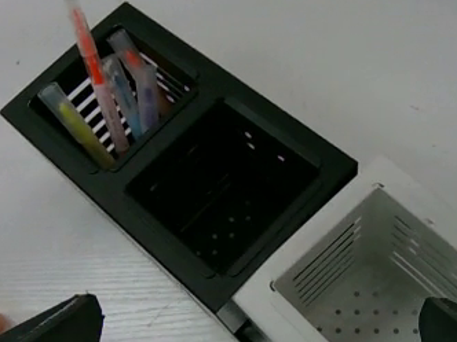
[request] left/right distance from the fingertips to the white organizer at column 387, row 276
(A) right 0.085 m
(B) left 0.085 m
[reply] (A) right 0.085 m
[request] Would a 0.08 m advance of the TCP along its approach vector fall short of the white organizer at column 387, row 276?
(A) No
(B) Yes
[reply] (B) Yes
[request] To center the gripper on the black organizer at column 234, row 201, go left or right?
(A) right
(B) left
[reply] (B) left
